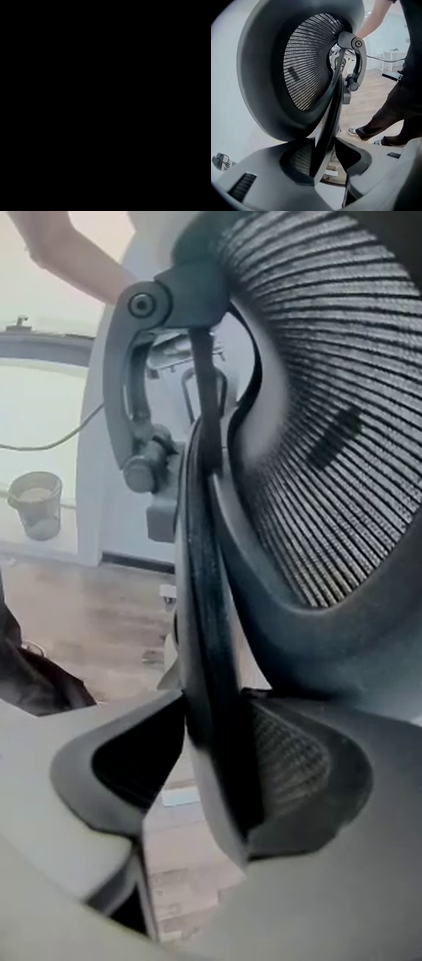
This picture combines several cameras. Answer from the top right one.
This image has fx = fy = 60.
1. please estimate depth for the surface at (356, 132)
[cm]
80 cm
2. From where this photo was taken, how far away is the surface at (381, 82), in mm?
1162 mm
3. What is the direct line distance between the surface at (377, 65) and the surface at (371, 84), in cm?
167 cm
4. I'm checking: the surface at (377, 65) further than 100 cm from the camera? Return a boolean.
True
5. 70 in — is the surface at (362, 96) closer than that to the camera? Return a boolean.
True
